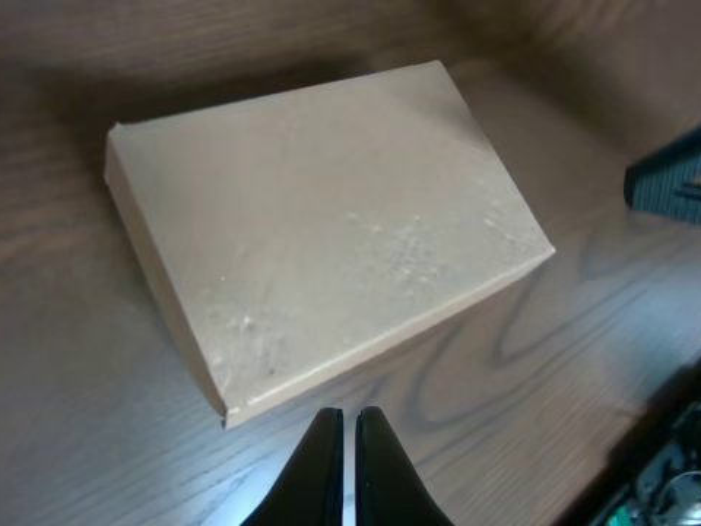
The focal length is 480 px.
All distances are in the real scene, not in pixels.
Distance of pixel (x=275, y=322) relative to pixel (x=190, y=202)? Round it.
About 7 cm apart.

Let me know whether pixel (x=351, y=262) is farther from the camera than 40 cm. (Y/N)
N

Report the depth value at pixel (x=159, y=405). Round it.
Estimated at 30 cm.

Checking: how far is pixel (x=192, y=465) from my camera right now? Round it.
30 cm, roughly.

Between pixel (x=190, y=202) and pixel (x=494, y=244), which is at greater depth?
That's pixel (x=494, y=244).

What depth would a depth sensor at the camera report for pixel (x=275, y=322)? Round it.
I'd estimate 22 cm.

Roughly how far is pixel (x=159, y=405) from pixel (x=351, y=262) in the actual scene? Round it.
About 16 cm.

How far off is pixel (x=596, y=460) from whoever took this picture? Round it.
The camera is 44 cm from pixel (x=596, y=460).

